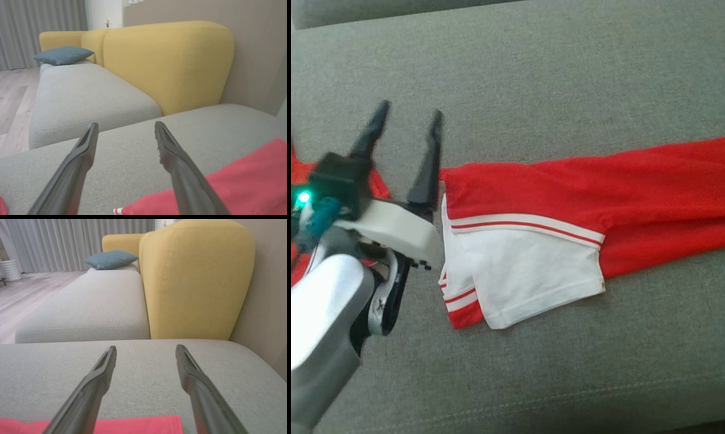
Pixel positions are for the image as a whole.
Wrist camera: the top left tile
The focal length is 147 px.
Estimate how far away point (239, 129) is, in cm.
41.7
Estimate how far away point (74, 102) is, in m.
0.626
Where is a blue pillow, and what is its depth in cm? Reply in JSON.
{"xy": [63, 54], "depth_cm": 145.2}
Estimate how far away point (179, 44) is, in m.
0.586
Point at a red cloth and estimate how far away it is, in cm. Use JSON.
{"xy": [248, 176], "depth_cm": 24.3}
